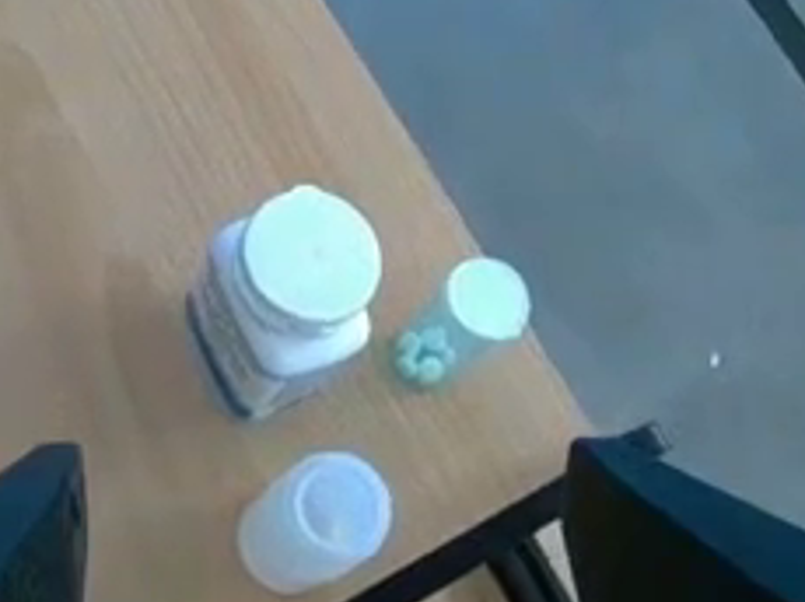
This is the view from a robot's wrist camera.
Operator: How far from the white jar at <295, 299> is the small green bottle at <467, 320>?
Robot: Approximately 6.5 centimetres.
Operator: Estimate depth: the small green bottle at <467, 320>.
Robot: Approximately 34.1 centimetres.
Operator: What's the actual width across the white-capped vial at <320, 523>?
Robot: Approximately 3.1 centimetres.
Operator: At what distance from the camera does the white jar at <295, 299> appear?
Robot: Approximately 30.5 centimetres.
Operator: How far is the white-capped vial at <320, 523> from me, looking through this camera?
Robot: Approximately 30.7 centimetres.
